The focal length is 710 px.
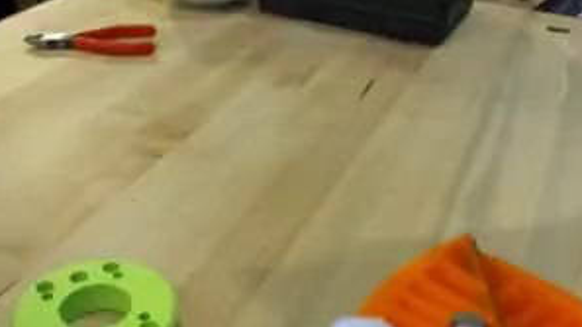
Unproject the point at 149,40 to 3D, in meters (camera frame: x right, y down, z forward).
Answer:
(-0.151, -0.131, 0.785)

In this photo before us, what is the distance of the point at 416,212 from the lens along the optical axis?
1.678 feet

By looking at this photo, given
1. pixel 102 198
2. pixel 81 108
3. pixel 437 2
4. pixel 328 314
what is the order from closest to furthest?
pixel 328 314, pixel 102 198, pixel 81 108, pixel 437 2

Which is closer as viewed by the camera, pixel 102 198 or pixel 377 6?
pixel 102 198

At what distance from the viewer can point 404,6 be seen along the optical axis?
79.7cm

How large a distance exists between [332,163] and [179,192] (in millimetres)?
125

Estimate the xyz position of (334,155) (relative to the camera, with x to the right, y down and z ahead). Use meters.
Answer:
(0.035, -0.006, 0.581)

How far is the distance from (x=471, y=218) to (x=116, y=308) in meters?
0.257

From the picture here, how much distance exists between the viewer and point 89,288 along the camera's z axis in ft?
1.309

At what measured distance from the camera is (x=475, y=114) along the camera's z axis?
25.89 inches

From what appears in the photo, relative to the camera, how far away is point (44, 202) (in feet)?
1.662

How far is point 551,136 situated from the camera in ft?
2.050

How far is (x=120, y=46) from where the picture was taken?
74.4cm

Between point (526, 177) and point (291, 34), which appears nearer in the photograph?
point (526, 177)

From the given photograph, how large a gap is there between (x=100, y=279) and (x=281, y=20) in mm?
518

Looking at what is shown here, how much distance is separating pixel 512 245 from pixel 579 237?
51mm

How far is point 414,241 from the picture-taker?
1.576ft

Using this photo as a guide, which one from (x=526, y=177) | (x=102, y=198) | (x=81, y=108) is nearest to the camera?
(x=102, y=198)

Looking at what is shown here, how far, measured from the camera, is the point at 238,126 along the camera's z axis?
620mm

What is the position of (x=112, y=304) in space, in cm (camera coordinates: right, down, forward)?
(-10.1, 8.0, 40.2)

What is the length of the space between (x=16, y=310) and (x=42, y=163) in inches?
7.68

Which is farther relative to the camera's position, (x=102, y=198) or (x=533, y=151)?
(x=533, y=151)
